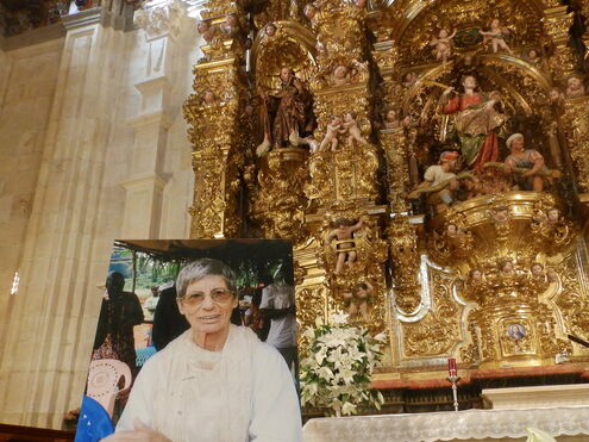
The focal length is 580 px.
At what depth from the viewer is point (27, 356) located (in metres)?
8.15

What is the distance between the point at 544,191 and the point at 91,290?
6448 mm

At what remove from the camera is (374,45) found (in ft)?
26.8

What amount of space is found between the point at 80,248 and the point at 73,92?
290 centimetres

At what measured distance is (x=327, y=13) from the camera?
798 cm

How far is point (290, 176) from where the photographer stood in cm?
803

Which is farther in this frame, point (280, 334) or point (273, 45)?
point (273, 45)

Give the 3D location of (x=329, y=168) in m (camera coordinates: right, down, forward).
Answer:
(0.43, -0.65, 7.18)

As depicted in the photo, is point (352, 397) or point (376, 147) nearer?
point (352, 397)

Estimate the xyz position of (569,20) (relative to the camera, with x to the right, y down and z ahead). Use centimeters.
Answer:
(359, -262, 745)

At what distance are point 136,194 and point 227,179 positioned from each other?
1879mm

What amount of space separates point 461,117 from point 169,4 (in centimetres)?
568

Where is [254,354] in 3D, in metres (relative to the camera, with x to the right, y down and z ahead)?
(-0.21, 0.68, 2.99)

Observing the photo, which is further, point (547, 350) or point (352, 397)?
point (547, 350)

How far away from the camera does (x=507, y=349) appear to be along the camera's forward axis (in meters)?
6.18

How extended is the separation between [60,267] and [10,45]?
523cm

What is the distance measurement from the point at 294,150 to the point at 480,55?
294 cm

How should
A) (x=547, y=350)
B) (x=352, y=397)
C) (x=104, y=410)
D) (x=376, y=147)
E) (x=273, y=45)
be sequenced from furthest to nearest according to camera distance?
(x=273, y=45), (x=376, y=147), (x=547, y=350), (x=352, y=397), (x=104, y=410)

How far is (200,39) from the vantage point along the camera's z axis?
10.3 meters

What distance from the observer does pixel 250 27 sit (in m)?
9.50

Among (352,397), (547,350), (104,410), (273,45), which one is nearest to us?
(104,410)

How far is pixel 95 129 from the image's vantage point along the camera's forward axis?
9.80 m

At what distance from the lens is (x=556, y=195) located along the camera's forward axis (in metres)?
6.62
